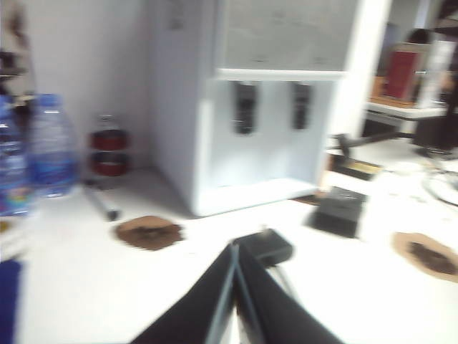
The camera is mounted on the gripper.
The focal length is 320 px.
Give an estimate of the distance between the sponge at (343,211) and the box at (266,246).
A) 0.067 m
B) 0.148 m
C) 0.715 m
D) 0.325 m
B
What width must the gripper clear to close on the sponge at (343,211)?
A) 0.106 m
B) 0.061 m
B
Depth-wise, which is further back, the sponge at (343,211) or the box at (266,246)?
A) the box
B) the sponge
B
